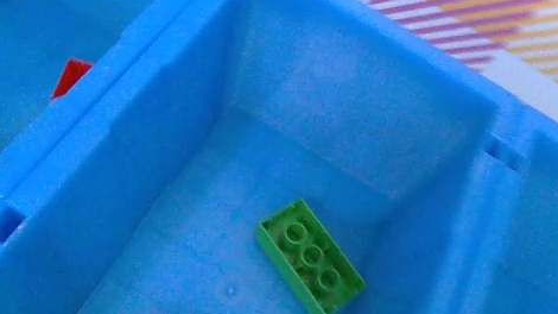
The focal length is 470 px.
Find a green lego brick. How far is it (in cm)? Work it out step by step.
Location: (298, 244)
Edge pixels: (275, 215), (343, 305)
Size in pixels = sqrt((343 - 275)^2 + (305 - 215)^2) = 113 px
Actual size: about 6.3 cm
Depth = focal length * actual size / size in pixels = 470 * 6.3 / 113 = 26.2 cm
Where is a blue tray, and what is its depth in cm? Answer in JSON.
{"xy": [518, 258], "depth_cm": 29.7}
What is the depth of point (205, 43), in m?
0.207
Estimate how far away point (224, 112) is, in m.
0.299
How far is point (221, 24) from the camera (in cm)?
21.2
